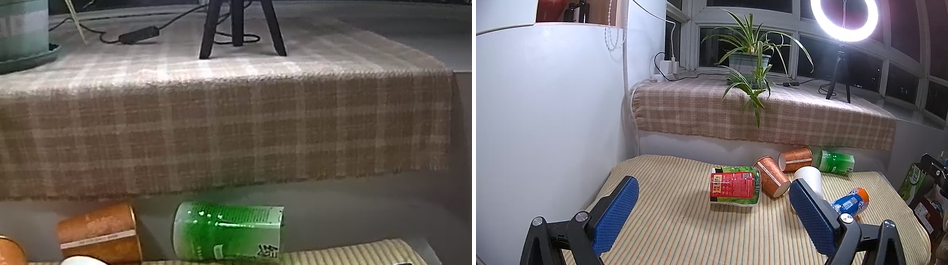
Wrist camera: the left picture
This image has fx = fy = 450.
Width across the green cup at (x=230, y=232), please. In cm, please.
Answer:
6
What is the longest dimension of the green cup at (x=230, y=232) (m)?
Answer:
0.11
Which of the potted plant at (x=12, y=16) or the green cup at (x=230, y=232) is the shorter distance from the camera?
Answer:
green cup
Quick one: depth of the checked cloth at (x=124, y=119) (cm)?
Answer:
47
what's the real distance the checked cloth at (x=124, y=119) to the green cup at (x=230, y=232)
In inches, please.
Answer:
6
